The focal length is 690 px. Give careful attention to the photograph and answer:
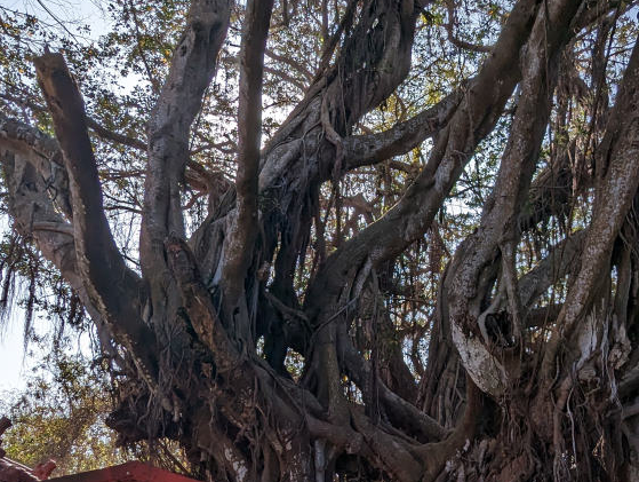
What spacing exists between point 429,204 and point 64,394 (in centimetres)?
702

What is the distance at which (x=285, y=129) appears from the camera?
23.4 feet

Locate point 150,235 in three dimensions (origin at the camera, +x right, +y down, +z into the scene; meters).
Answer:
(-1.23, -0.02, 5.38)

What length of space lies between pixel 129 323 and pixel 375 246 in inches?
90.6

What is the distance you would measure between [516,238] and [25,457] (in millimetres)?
10753

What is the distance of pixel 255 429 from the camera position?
214 inches

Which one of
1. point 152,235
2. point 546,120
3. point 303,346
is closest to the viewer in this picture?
point 546,120

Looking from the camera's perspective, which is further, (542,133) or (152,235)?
(152,235)

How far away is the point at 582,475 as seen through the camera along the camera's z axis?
4396 millimetres

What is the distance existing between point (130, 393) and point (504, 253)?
129 inches

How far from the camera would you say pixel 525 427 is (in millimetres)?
4376

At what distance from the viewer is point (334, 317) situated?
6232 millimetres

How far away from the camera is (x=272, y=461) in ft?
18.0

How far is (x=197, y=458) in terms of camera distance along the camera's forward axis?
20.3 feet

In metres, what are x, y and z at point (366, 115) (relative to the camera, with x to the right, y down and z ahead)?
(0.50, -1.25, 7.24)

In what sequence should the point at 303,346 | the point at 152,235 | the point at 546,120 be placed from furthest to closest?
the point at 303,346, the point at 152,235, the point at 546,120

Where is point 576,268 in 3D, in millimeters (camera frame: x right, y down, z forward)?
(1730, 182, 4480)

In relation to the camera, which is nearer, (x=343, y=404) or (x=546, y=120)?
(x=546, y=120)

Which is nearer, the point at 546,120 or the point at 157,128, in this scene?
the point at 546,120

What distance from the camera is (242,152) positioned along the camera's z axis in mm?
4741

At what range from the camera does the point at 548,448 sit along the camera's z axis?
4.38 m

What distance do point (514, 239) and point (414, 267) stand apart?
9.04ft

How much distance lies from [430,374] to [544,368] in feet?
5.74
